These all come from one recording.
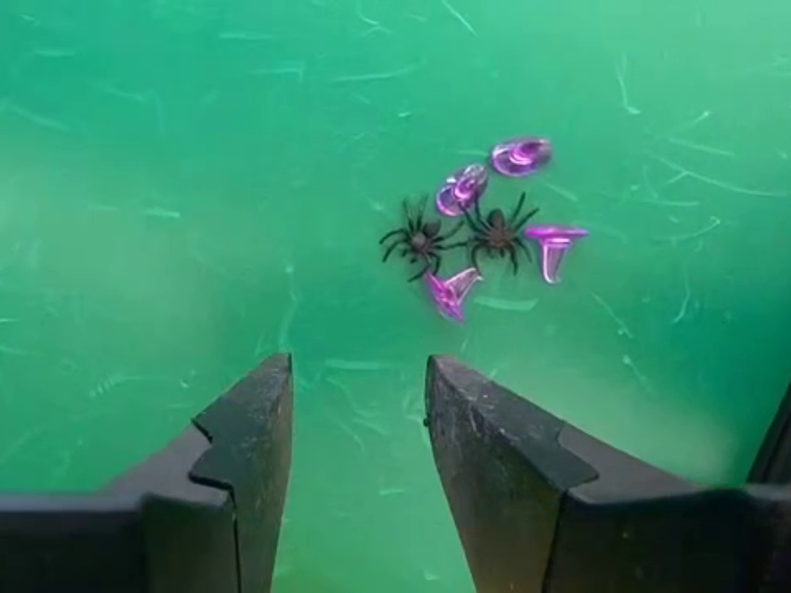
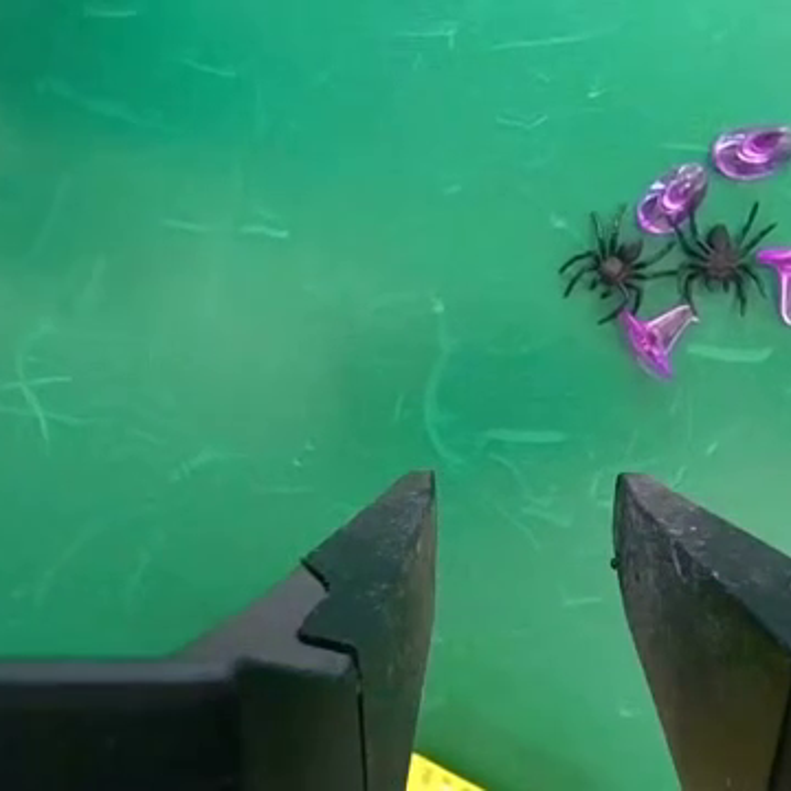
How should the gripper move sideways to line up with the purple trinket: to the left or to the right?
Right
